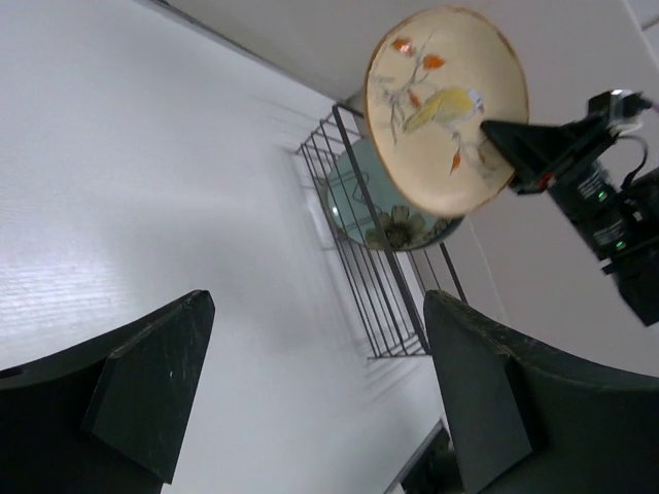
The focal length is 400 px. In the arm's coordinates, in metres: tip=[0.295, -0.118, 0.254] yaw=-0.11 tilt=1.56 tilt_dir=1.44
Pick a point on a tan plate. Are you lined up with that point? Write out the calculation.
Tan plate: pixel (445, 72)
Where the gripper would land if it went straight down: (51, 418)
Offset right in the picture ≈ 0.136 m
Offset up in the picture ≈ 0.303 m
Picture right, in the arm's axes = (cos(yaw), sin(yaw)) = (cos(-0.11), sin(-0.11)) = (0.994, -0.110)
Picture up, in the arm's axes = (-sin(yaw), cos(yaw)) = (0.110, 0.994)
Move = offset right · picture right + offset up · picture up = 0.136 · (0.994, -0.110) + 0.303 · (0.110, 0.994) = (0.169, 0.286) m
Target = tip + move = (0.295, -0.118) + (0.169, 0.286) = (0.464, 0.168) m
Length of the move = √(0.169² + 0.286²) = 0.332 m
Lined up (within 0.02 m)? 0.332 ≥ 0.02, so no
